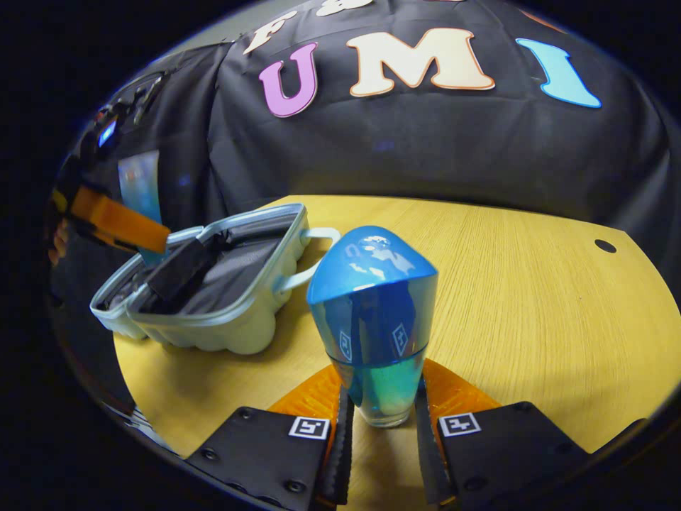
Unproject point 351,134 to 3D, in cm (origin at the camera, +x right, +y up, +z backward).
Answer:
(1.5, 38.5, -55.6)

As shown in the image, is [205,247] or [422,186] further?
[422,186]

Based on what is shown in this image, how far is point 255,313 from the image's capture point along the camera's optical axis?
207 mm

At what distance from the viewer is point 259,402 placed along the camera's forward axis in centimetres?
17.4

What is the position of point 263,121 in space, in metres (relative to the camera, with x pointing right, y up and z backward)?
(-0.312, 0.551, -0.669)

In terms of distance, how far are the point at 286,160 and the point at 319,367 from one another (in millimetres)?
745

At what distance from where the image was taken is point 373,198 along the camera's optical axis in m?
0.627

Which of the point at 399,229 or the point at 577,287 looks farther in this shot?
the point at 399,229

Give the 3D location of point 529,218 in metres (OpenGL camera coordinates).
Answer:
(0.426, 0.105, -0.381)

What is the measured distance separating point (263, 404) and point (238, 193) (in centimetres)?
97.6

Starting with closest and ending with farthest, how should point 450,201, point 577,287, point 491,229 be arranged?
1. point 577,287
2. point 491,229
3. point 450,201

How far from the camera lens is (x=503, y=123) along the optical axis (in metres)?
0.334

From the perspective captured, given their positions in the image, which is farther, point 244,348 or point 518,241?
point 518,241

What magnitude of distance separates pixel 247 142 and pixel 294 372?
89.8cm

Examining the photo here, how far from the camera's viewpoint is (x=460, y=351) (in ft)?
0.587

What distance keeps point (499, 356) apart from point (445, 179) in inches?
19.20

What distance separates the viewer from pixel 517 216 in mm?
398

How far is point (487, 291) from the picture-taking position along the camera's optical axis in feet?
0.783

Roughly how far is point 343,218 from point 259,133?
0.564 meters

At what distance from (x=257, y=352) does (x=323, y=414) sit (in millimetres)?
185

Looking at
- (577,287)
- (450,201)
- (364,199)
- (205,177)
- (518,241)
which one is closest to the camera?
(577,287)

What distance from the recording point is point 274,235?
442mm

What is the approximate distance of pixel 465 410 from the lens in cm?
6.3
